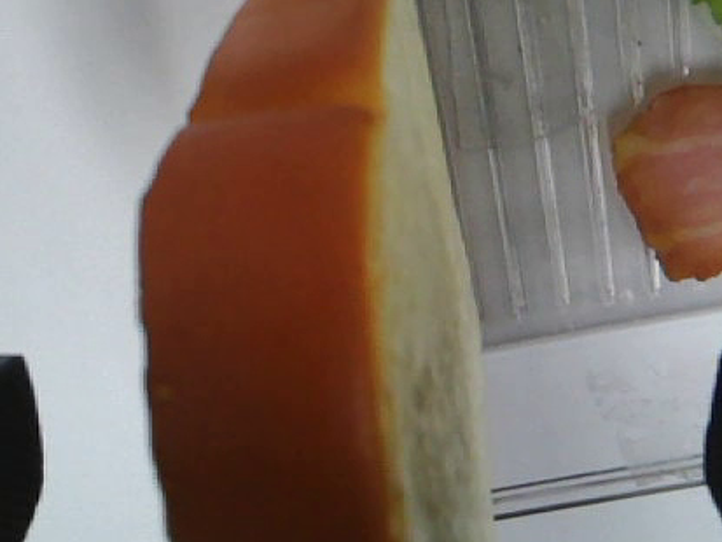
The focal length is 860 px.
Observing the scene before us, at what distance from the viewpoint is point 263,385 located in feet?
0.234

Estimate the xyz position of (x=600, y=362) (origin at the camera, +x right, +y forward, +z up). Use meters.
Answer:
(0.059, 0.216, -0.022)

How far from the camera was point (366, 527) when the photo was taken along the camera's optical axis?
7.6cm

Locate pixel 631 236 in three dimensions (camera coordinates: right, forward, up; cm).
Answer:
(6.6, 21.0, 0.8)

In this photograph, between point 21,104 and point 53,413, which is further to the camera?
point 53,413

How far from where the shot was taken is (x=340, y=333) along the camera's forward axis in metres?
0.071

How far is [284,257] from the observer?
0.071m

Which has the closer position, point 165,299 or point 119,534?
point 165,299

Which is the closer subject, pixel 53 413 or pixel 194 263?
pixel 194 263

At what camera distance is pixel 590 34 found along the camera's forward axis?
188mm

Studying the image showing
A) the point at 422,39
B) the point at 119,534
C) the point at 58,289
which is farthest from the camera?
the point at 119,534

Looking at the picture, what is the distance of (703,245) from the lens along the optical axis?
206 mm

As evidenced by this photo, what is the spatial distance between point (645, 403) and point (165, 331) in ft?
0.510

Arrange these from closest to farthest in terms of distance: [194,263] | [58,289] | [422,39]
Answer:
[194,263] < [422,39] < [58,289]

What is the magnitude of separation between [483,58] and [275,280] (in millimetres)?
135

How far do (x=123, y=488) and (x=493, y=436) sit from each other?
10.8 cm

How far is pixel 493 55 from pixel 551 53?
13mm

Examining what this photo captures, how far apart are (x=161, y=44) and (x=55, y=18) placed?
23 mm

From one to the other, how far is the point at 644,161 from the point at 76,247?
136 mm

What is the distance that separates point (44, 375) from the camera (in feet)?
0.750

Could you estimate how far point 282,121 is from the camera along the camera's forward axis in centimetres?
7.9

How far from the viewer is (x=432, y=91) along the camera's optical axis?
19.1 cm

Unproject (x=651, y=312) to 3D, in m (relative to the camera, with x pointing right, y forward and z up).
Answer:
(0.074, 0.221, -0.010)
